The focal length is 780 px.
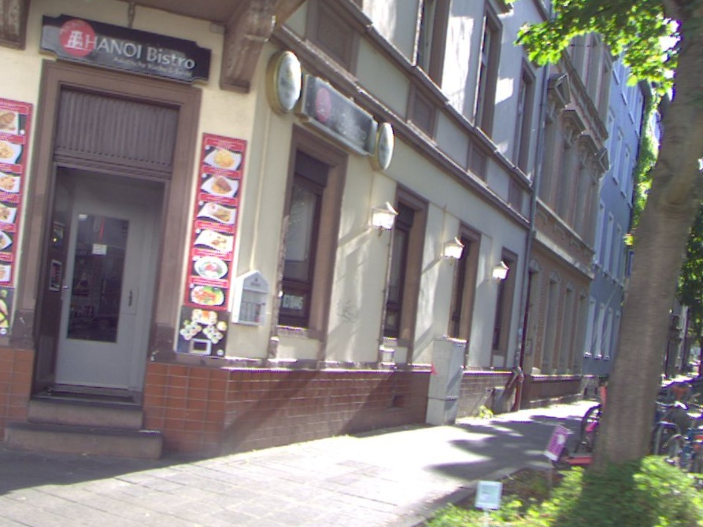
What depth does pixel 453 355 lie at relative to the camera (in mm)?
13003

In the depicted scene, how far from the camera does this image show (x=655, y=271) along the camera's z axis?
646 centimetres

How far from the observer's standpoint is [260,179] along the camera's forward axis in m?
8.03

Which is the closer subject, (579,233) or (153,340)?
(153,340)

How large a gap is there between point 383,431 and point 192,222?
4887 millimetres

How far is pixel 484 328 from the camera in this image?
1604 cm

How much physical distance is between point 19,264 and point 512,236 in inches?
492

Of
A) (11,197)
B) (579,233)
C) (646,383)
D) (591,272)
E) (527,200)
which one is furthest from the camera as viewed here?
(591,272)

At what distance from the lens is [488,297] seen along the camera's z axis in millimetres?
16232

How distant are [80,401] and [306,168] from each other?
11.9 feet

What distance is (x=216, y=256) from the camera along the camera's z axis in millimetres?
7608

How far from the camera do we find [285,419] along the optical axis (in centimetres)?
855

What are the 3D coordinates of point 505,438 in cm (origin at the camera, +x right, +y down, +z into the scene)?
(245, 271, 1261)

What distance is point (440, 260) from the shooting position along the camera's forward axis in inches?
523

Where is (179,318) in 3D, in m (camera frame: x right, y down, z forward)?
(-1.69, 0.52, 7.49)

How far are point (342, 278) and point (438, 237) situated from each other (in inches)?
140

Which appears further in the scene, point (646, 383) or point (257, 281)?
point (257, 281)

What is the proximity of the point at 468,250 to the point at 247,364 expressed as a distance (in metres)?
7.94

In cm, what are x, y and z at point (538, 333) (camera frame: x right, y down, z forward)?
(475, 177, 2057)

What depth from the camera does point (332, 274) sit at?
9.62 meters

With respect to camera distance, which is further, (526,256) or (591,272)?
(591,272)

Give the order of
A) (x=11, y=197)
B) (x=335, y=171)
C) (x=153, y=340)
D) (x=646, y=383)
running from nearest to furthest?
(x=646, y=383), (x=11, y=197), (x=153, y=340), (x=335, y=171)

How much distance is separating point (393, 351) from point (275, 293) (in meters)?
3.64
